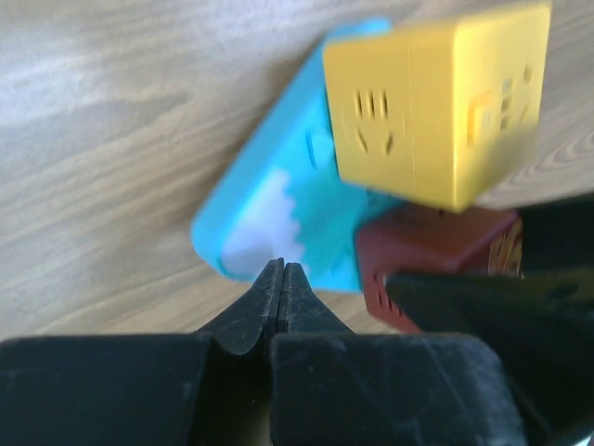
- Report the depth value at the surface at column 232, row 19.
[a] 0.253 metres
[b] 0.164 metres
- [b]
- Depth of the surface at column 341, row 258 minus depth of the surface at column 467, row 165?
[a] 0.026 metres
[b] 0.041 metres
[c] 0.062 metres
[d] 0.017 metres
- [c]
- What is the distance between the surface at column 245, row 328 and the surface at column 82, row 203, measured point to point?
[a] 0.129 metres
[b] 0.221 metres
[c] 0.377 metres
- [a]
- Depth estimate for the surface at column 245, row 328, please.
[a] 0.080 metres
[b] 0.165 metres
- [a]
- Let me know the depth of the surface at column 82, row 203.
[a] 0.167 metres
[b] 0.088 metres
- [a]
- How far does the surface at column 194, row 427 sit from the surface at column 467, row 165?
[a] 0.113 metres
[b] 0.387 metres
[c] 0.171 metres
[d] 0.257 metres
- [a]
